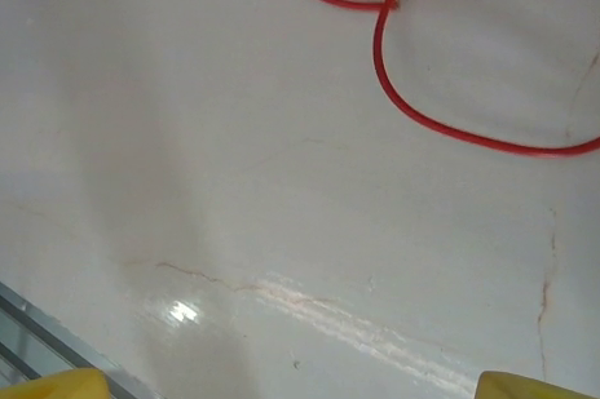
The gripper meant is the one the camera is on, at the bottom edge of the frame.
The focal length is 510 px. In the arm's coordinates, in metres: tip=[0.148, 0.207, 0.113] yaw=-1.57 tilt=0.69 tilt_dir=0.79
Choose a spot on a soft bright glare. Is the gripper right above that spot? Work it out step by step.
Soft bright glare: pixel (181, 311)
Going straight down, the gripper lands at: (435, 309)
Gap right in the picture ≈ -0.122 m
Gap up in the picture ≈ -0.013 m
Picture right, in the arm's axes = (cos(yaw), sin(yaw)) = (cos(-1.57), sin(-1.57)) = (0.001, -1.000)
Picture up, in the arm's axes = (-sin(yaw), cos(yaw)) = (1.000, 0.001)
Move = gap right * picture right + gap up * picture up = -0.122 * (0.001, -1.000) + (-0.013) * (1.000, 0.001) = (-0.013, 0.122) m
Goal = tip + move = (0.148, 0.207) + (-0.013, 0.122) = (0.135, 0.329) m
Distance to move = sqrt((-0.013)^2 + 0.122^2) = 0.123 m
Lined up (within 0.02 m)? 0.123 >= 0.02, so no
